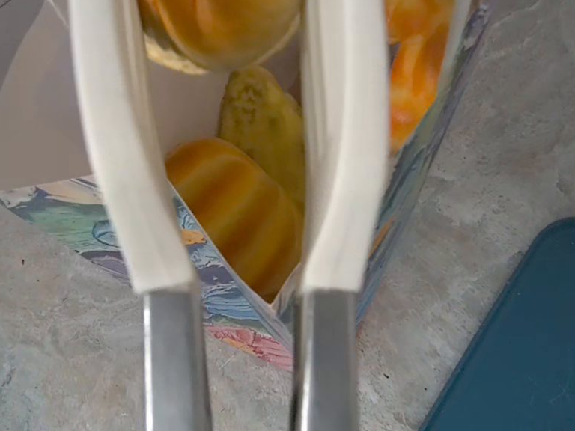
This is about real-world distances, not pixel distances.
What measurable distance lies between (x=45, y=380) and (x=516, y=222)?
0.394 meters

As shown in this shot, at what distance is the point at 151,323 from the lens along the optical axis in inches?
2.65

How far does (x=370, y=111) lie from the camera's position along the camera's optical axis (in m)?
0.072

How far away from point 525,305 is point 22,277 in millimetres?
413

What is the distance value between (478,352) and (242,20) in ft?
1.075

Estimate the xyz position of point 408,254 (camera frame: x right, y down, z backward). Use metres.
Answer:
(0.090, 0.030, -0.398)

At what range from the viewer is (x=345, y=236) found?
0.071 meters

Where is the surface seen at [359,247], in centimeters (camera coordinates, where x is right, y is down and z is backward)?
(1.0, 0.5, -7.2)

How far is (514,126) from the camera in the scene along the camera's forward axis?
0.422 meters

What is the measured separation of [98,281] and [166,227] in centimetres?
39.0

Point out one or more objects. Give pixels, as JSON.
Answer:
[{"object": "paper bag", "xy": [90, 217]}, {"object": "striped roll", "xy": [237, 206]}]

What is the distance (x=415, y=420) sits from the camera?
359 millimetres

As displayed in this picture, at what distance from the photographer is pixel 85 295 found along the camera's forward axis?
42.3 cm

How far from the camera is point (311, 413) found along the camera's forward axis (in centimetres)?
6.5

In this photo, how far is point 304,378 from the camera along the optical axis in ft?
0.220
